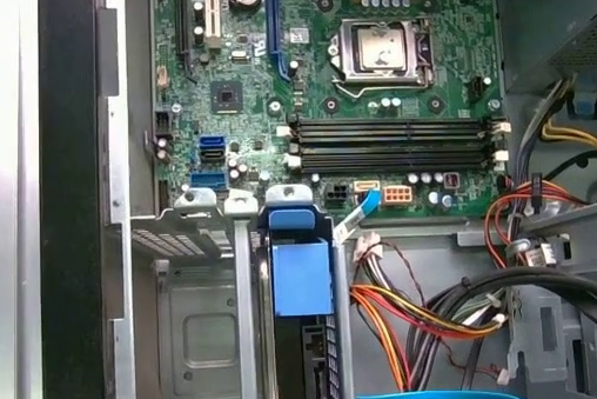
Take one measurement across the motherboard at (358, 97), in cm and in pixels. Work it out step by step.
True span ~ 24.8 cm
Opposite edges: (155, 97), (500, 97)
Span in pixels = 500 - 155 = 345 px
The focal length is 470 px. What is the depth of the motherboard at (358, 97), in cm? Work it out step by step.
Depth = focal length * true span / span in pixels = 470 * 24.8 / 345 = 33.8 cm
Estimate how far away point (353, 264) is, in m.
0.328
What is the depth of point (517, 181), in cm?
32.9
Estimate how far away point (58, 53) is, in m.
0.156
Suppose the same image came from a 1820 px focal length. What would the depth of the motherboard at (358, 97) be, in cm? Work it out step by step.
Depth = focal length * true span / span in pixels = 1820 * 24.8 / 345 = 130.8 cm
